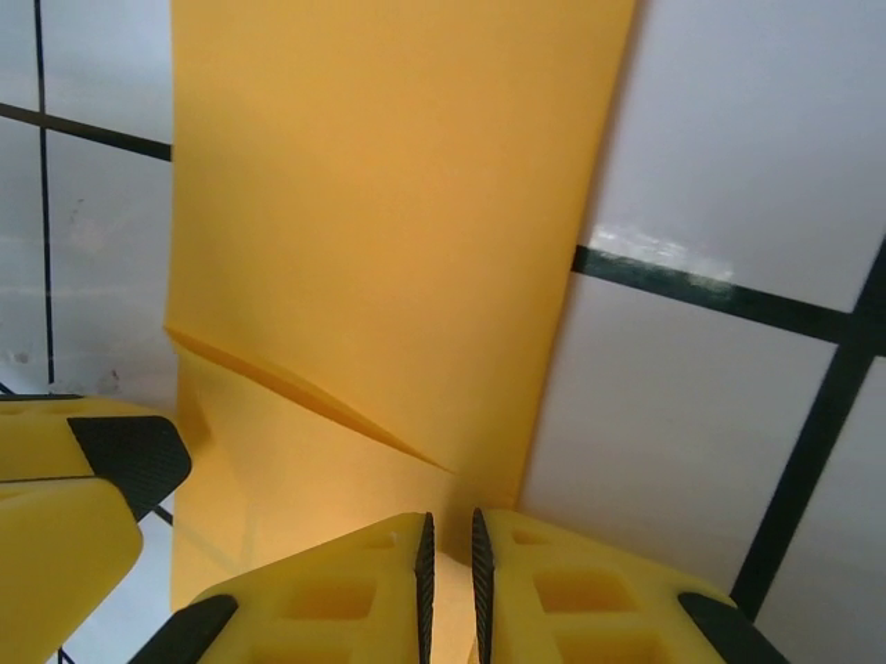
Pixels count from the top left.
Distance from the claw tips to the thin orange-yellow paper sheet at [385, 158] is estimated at 6.7 centimeters.
